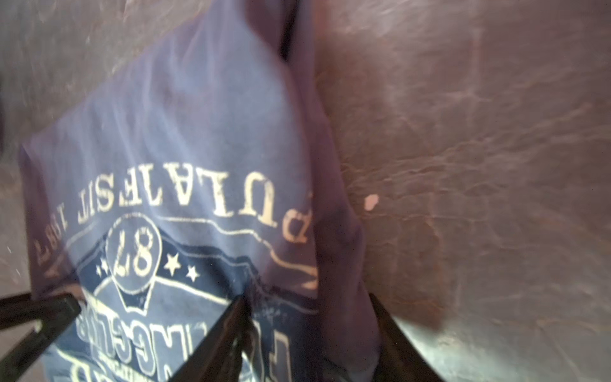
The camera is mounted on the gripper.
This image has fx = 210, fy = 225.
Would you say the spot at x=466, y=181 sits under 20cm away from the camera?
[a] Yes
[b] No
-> [a]
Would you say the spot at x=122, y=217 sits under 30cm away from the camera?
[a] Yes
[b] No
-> [a]
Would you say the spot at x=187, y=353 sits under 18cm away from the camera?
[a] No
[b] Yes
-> [b]
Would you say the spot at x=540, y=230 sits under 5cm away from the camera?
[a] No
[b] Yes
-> [a]
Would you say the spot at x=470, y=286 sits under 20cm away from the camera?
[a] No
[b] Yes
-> [b]
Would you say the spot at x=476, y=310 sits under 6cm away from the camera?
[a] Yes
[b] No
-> [b]
